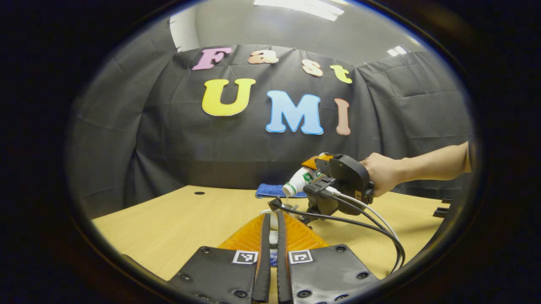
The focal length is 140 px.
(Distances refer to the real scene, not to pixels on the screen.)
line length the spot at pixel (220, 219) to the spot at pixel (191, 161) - 532 mm
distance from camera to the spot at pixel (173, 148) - 708 mm
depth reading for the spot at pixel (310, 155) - 828 mm
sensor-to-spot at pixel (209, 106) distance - 752 mm
